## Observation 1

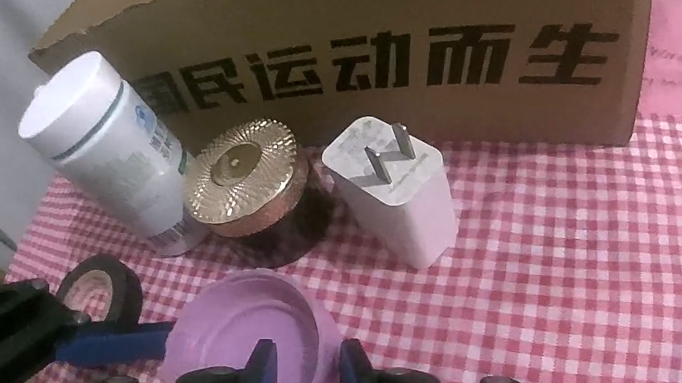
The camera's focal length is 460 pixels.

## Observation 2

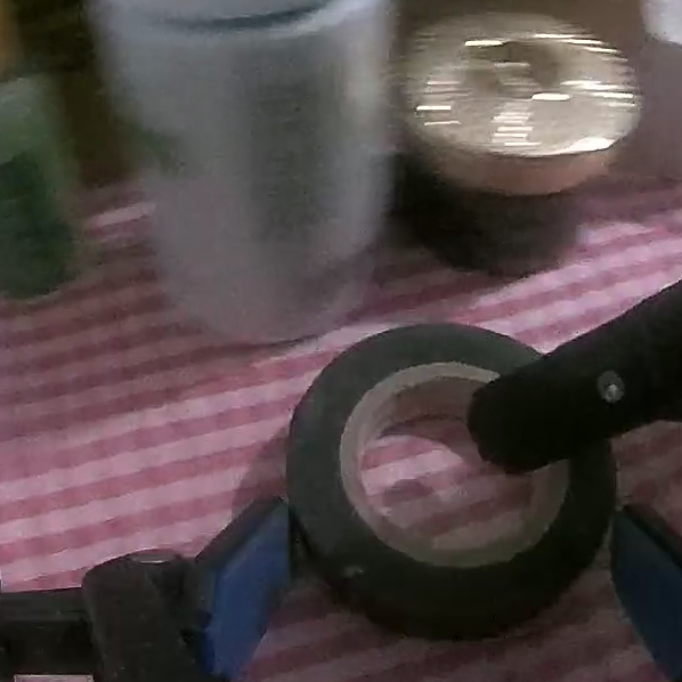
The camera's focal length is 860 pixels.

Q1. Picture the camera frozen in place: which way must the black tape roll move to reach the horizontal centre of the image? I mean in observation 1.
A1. Right.

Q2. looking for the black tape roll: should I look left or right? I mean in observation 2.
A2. Right.

